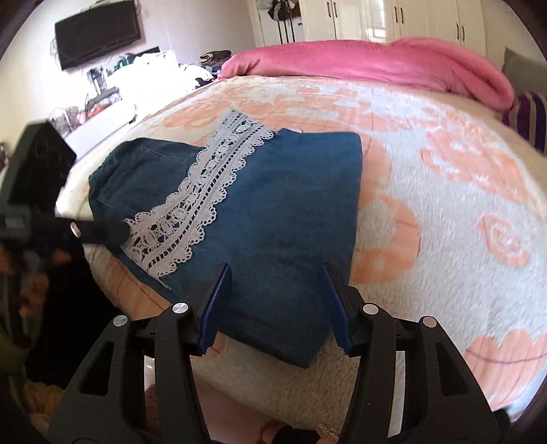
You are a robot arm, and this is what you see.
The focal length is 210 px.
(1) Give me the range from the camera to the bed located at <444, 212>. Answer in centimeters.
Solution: 14.8cm.
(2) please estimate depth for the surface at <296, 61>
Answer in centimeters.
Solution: 69.4cm.
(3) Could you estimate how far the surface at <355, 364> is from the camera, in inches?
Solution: 3.6in.
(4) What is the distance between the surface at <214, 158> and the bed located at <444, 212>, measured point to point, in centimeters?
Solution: 23.6cm.
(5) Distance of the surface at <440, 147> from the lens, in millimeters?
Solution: 230mm.
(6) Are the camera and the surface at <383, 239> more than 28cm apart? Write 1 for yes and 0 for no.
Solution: 0
